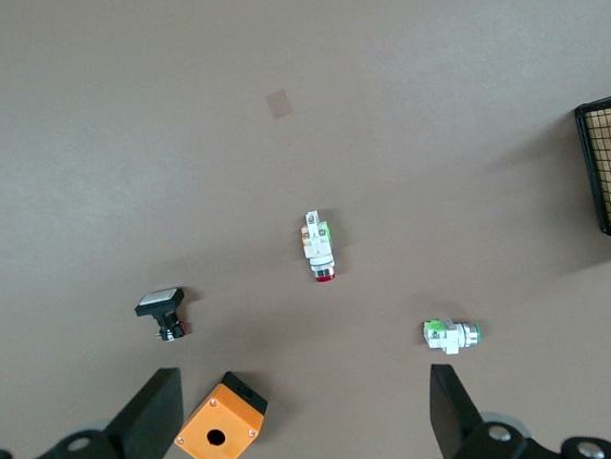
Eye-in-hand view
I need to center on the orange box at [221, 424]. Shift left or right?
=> Confirmed: left.
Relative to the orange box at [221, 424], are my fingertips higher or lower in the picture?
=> In the picture, the fingertips appear higher than the orange box at [221, 424].
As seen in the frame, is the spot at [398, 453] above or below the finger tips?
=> In the frame, the spot at [398, 453] is below the finger tips.
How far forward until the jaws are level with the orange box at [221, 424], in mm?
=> 310 millimeters in the pointing direction.
